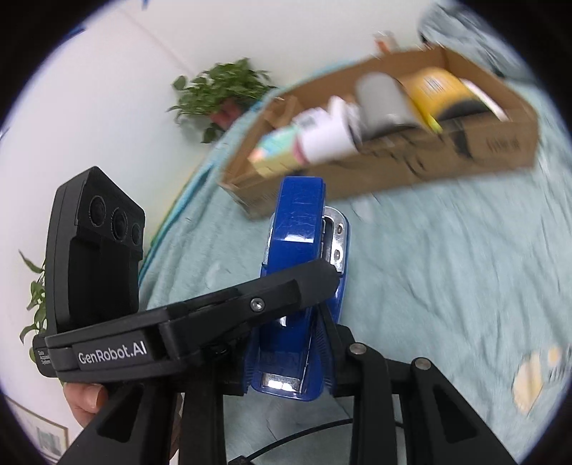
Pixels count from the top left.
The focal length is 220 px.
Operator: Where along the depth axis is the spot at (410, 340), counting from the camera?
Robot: 14.7 centimetres
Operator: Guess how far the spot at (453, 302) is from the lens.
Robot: 14.0 centimetres
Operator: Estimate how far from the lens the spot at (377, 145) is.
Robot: 18.2 centimetres
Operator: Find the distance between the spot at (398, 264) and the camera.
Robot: 18.9 centimetres
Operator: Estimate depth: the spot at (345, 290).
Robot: 20.8 centimetres
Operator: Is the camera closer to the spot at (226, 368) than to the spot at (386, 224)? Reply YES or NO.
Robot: YES
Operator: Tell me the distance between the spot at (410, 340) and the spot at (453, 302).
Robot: 4.9 centimetres
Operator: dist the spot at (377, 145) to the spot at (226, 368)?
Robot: 21.2 centimetres
